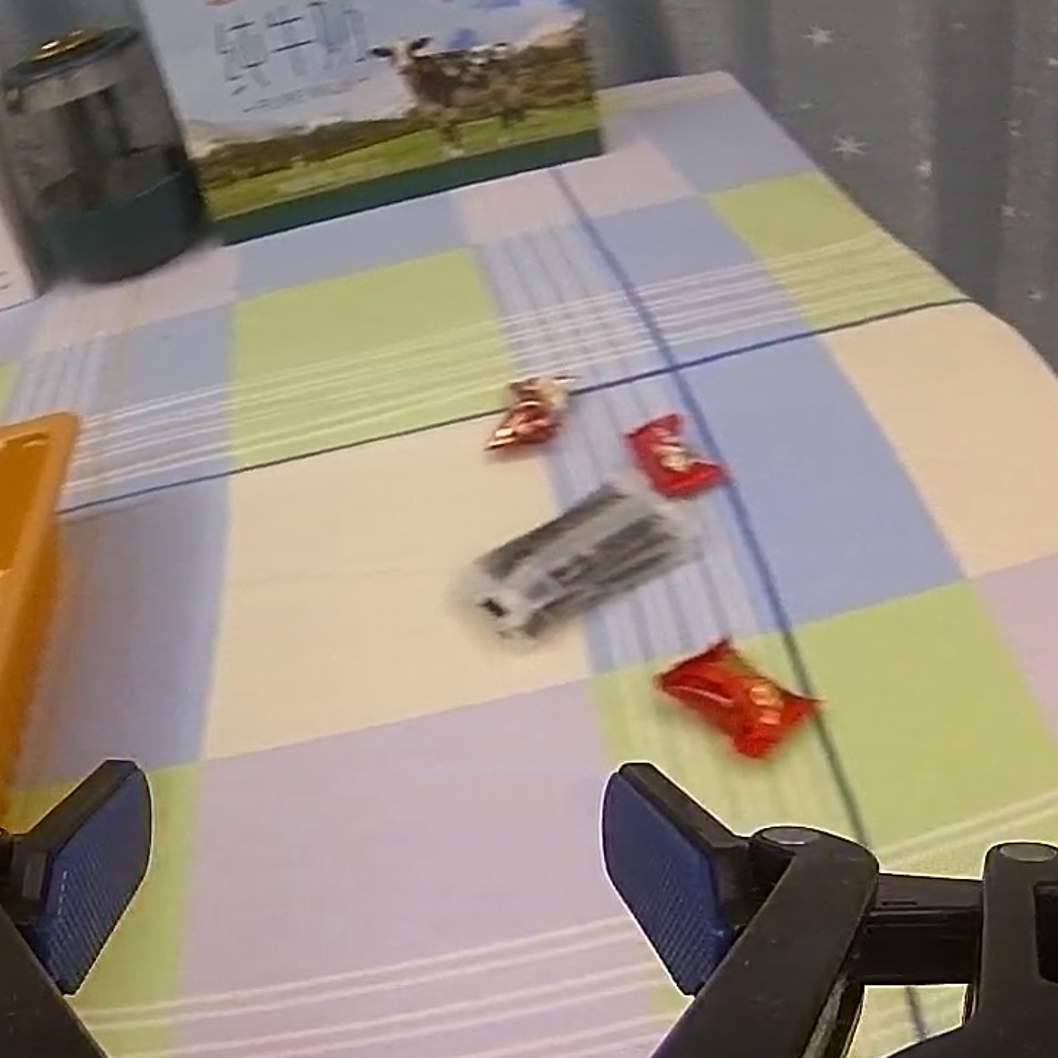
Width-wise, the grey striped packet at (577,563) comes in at 3.8 cm.
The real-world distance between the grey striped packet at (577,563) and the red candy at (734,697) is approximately 8.3 cm.
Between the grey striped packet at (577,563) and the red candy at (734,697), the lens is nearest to the red candy.
